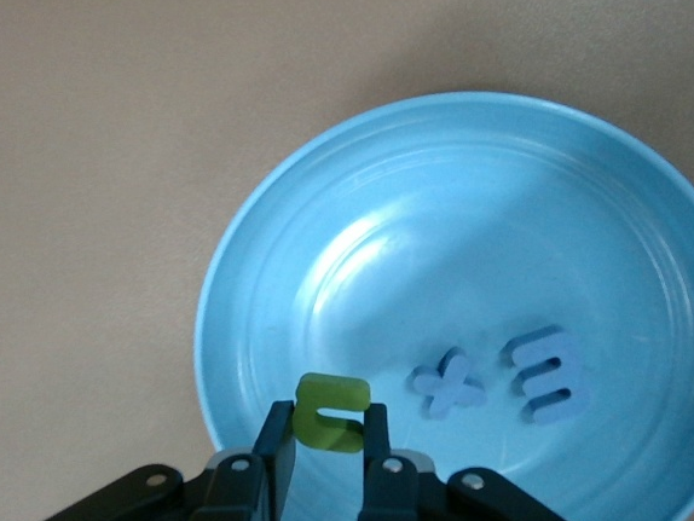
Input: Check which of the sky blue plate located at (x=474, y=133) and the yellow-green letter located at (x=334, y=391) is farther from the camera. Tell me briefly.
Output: the sky blue plate
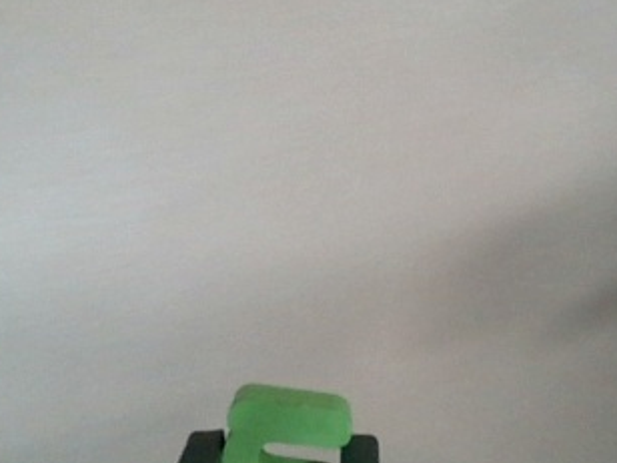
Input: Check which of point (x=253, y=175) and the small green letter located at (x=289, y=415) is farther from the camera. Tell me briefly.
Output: point (x=253, y=175)
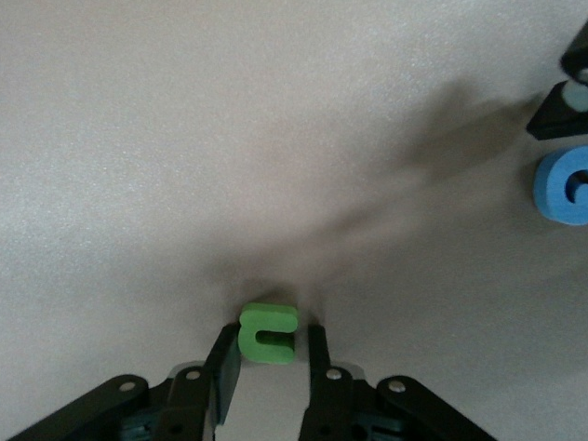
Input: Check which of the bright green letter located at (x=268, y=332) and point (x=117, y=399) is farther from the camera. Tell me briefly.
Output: the bright green letter located at (x=268, y=332)
